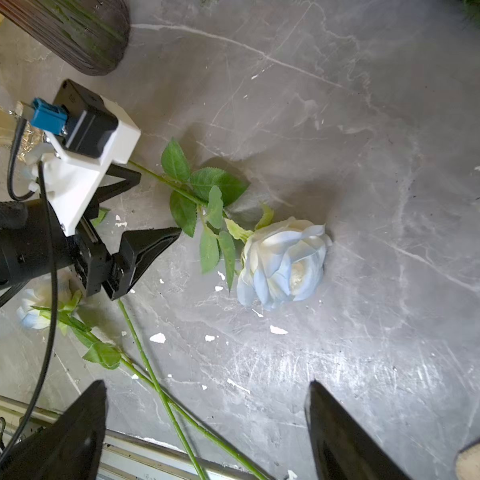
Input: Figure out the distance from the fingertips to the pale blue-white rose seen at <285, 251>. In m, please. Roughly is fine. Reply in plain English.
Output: Distance from the fingertips to the pale blue-white rose seen at <285, 251>: 0.12 m.
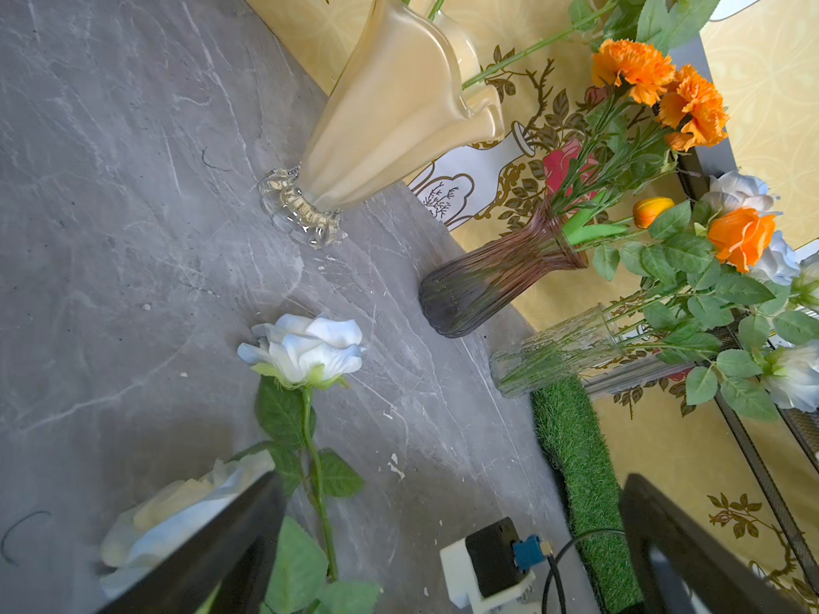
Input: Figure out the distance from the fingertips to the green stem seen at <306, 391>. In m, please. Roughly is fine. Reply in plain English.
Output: Distance from the fingertips to the green stem seen at <306, 391>: 0.23 m.
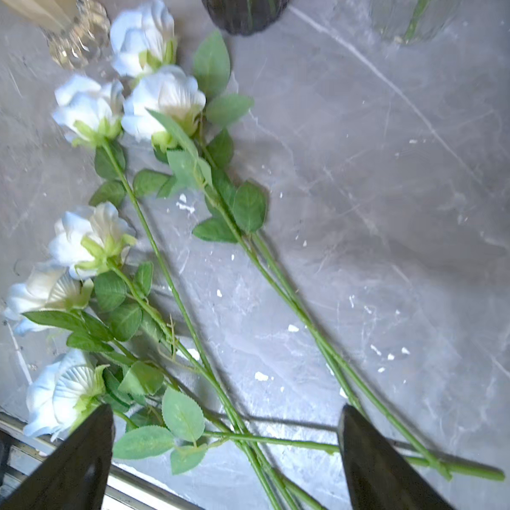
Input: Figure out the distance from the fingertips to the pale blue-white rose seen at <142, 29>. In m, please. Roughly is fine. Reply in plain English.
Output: Distance from the fingertips to the pale blue-white rose seen at <142, 29>: 0.35 m.
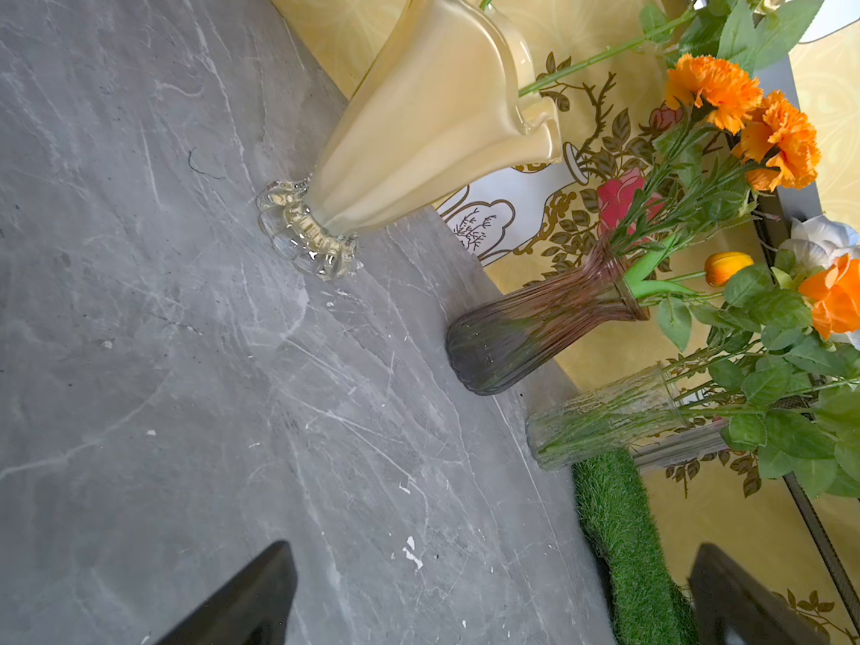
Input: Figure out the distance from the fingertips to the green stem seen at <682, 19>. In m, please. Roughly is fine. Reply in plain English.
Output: Distance from the fingertips to the green stem seen at <682, 19>: 0.44 m.
